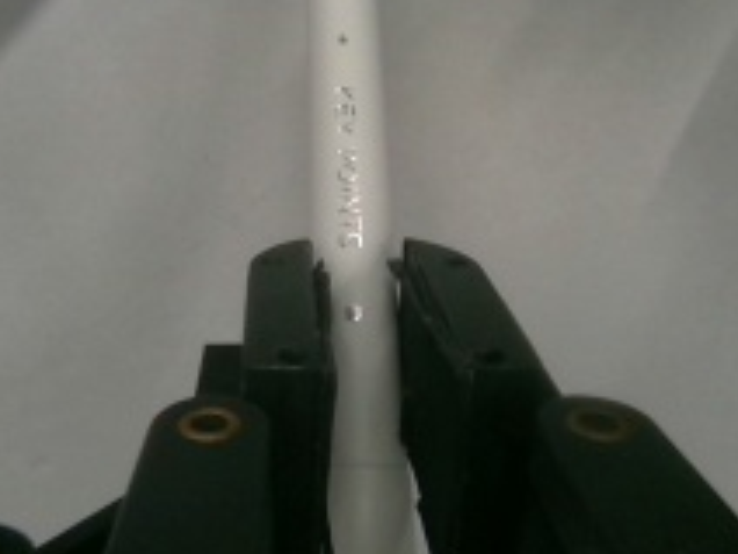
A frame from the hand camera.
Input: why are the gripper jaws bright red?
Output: They aren't red, the gripper jaws are black.
Input: Which is the more distant of the surface at (701, 36) and the surface at (193, 217)?
Output: the surface at (701, 36)
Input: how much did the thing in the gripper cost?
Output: Can't tell its price from the photo.
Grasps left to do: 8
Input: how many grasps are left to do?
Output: There are 8 grasps left to do.
Input: Let me know whether the surface at (273, 325) is farther from the camera than 5 inches. Write 1 for yes and 0 for no.
Output: 0
Input: Would the surface at (402, 78) be farther from the viewpoint than the white pen at (346, 141)? Write 1 for yes and 0 for no.
Output: 1
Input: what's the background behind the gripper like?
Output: It's a plain, pale grey surface with soft shading.
